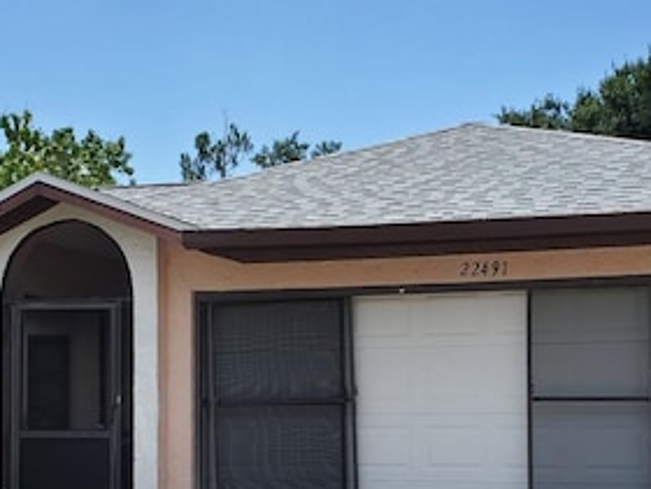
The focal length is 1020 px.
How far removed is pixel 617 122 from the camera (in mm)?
27732

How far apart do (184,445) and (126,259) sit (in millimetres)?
1629

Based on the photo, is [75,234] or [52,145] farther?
[52,145]

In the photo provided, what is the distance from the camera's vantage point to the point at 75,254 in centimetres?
889

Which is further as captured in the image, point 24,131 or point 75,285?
point 24,131

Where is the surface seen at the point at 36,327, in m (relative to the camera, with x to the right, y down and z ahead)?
(-2.48, 0.71, 8.65)

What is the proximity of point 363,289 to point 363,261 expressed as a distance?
23 cm

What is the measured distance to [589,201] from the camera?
24.6 ft

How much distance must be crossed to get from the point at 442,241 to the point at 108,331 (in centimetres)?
300

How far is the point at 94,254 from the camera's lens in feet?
28.8

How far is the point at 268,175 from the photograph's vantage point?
10.1 meters

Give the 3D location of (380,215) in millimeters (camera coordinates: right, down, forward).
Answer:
(417, -214, 7852)

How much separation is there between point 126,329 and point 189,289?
0.62m

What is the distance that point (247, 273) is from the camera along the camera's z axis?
27.9 feet

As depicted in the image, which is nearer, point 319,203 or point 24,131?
point 319,203

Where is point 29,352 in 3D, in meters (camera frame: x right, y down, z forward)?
(-2.53, 0.93, 8.62)

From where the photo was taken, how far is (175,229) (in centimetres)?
784

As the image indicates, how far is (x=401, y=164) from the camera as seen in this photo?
9.82 meters

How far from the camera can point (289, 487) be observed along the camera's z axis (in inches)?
324

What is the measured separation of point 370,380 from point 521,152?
2.86 meters

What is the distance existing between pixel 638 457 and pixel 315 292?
2.85 meters
